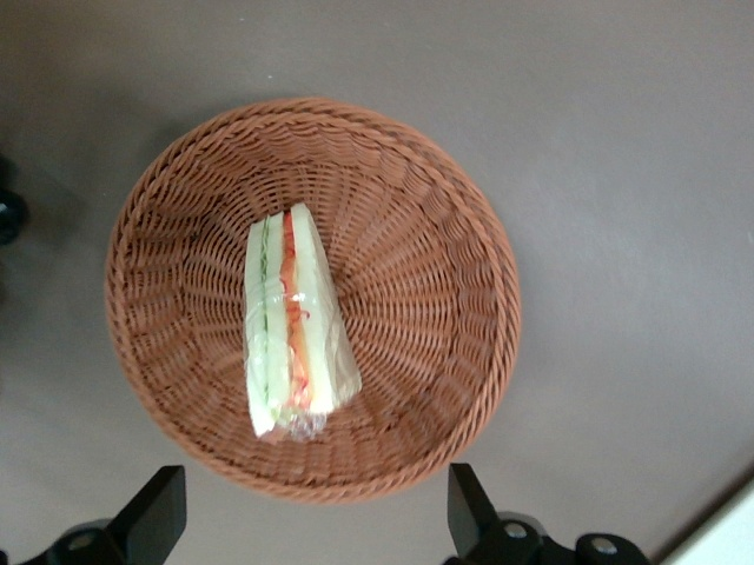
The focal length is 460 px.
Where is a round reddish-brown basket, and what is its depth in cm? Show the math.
Position in the image: (417, 247)
Opposite edges: (106, 300), (518, 300)
Apparent span = 518 - 106 = 412 px
Actual span ~ 28.9 cm
Distance from the camera = focal length * actual span / apparent span = 460 * 28.9 / 412 = 32.3 cm
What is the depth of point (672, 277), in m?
0.34
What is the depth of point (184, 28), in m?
0.33
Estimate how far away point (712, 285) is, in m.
0.34
